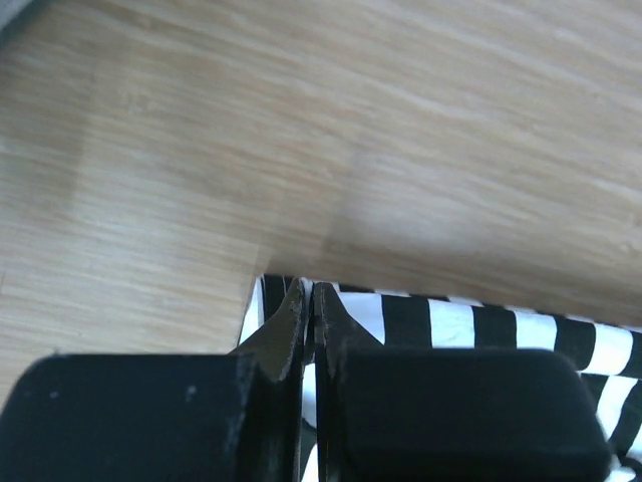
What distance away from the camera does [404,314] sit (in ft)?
0.610

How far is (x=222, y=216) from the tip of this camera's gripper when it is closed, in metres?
0.071

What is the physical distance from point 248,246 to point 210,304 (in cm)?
3.7

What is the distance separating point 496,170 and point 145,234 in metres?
0.180

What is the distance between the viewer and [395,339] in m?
0.181

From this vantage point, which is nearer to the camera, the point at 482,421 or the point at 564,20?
the point at 482,421

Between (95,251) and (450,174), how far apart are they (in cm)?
18.2

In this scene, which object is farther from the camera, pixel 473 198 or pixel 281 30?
pixel 473 198

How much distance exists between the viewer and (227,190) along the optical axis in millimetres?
191

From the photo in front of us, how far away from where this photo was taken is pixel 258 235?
0.199 meters

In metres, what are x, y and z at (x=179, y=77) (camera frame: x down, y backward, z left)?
(-0.075, -0.177, 0.065)

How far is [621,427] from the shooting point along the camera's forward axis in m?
0.244

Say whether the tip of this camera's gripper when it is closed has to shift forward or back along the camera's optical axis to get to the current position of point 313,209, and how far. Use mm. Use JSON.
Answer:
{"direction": "forward", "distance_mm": 49}

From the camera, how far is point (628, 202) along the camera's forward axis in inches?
8.55

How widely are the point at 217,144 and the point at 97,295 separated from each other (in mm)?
97

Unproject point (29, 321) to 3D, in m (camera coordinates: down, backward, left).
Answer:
(0.040, -0.196, 0.147)

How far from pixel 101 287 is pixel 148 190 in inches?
2.19

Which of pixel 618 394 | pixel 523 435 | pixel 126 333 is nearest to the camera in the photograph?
pixel 523 435

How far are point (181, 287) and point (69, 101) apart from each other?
99mm

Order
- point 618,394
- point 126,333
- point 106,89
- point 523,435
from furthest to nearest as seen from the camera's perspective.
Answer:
point 618,394
point 126,333
point 106,89
point 523,435

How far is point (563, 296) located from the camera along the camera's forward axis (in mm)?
227

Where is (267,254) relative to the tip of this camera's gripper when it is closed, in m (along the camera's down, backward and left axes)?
(-0.012, -0.052, 0.025)

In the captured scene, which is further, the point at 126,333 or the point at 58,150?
the point at 126,333

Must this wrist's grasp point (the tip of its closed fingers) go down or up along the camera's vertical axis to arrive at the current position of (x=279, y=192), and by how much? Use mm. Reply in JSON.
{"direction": "up", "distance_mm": 43}

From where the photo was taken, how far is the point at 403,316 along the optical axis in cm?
18.5

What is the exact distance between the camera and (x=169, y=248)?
0.640 ft

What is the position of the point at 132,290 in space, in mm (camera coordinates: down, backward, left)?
(24, -198, 96)
